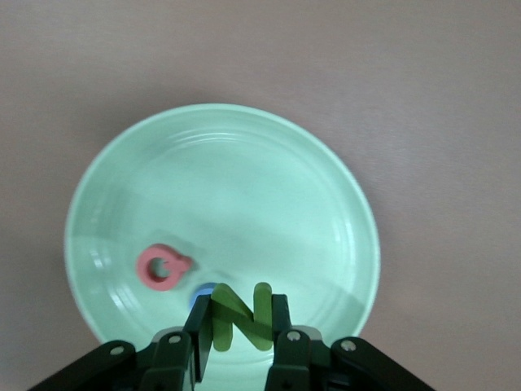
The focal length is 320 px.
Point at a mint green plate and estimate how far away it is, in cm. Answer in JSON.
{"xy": [226, 183], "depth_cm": 20.8}
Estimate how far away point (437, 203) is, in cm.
20.5
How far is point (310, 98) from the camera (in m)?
0.199
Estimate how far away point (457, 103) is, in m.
0.193
